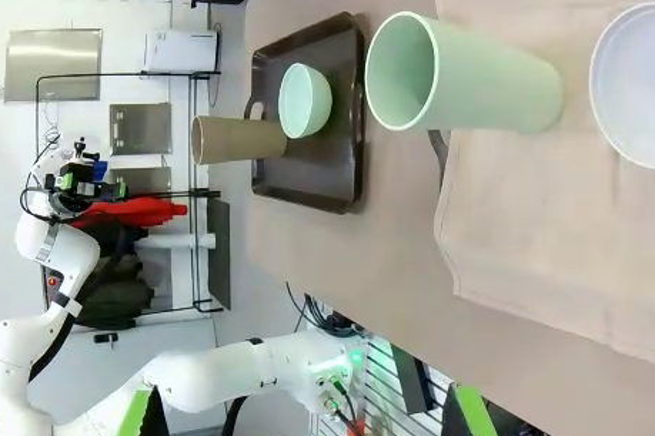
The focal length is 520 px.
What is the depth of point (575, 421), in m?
0.41
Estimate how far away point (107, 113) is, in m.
4.35
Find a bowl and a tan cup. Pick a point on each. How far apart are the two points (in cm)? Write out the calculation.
Bowl: at (306, 94), depth ≈ 73.7 cm
Tan cup: at (223, 140), depth ≈ 84.6 cm
Difference across the image ≈ 14.4 cm
Depth difference = 84.6 − 73.7 = 10.9 cm
Straight-line distance = √(difference across the image² + depth difference²) = √(14.4² + 10.9²) = 18.1 cm
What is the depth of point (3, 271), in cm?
413.9
